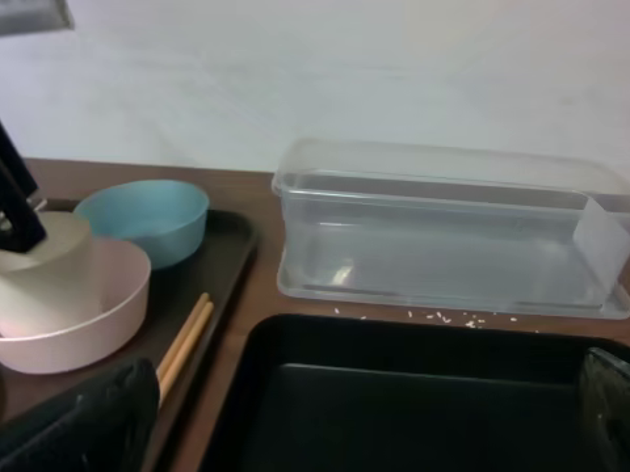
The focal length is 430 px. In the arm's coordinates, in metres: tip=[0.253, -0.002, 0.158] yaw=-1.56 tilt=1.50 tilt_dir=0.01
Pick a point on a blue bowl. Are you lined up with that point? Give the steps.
Blue bowl: at (147, 211)
Going straight down, the gripper lands: below the picture
Gap right in the picture ≈ -0.219 m
Gap up in the picture ≈ 0.337 m
Picture right, in the arm's axes = (cos(yaw), sin(yaw)) = (cos(-1.56), sin(-1.56)) = (0.011, -1.000)
Picture up, in the arm's axes = (-sin(yaw), cos(yaw)) = (1.000, 0.011)
Move = gap right × picture right + gap up × picture up = -0.219 × (0.011, -1.000) + 0.337 × (1.000, 0.011) = (0.335, 0.223) m
Goal = tip + move = (0.253, -0.002) + (0.335, 0.223) = (0.588, 0.221) m
Length of the move = √(0.335² + 0.223²) = 0.402 m
Lined up (within 0.02 m)? 0.402 ≥ 0.02, so no
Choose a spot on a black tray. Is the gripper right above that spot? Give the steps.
Black tray: at (364, 395)
Going straight down, the gripper lands: below the picture
Gap right in the picture ≈ 0.009 m
Gap up in the picture ≈ 0.137 m
Picture right, in the arm's axes = (cos(yaw), sin(yaw)) = (cos(-1.56), sin(-1.56)) = (0.011, -1.000)
Picture up, in the arm's axes = (-sin(yaw), cos(yaw)) = (1.000, 0.011)
Move = gap right × picture right + gap up × picture up = 0.009 × (0.011, -1.000) + 0.137 × (1.000, 0.011) = (0.137, -0.007) m
Goal = tip + move = (0.253, -0.002) + (0.137, -0.007) = (0.390, -0.009) m
Length of the move = √(0.137² + (-0.007)²) = 0.137 m
Lined up (within 0.02 m)? 0.137 ≥ 0.02, so no
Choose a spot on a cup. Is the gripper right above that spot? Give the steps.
Cup: at (34, 289)
Going straight down, the gripper lands: below the picture
Gap right in the picture ≈ -0.194 m
Gap up in the picture ≈ 0.142 m
Picture right, in the arm's axes = (cos(yaw), sin(yaw)) = (cos(-1.56), sin(-1.56)) = (0.011, -1.000)
Picture up, in the arm's axes = (-sin(yaw), cos(yaw)) = (1.000, 0.011)
Move = gap right × picture right + gap up × picture up = -0.194 × (0.011, -1.000) + 0.142 × (1.000, 0.011) = (0.140, 0.196) m
Goal = tip + move = (0.253, -0.002) + (0.140, 0.196) = (0.393, 0.194) m
Length of the move = √(0.140² + 0.196²) = 0.241 m
Lined up (within 0.02 m)? 0.241 ≥ 0.02, so no
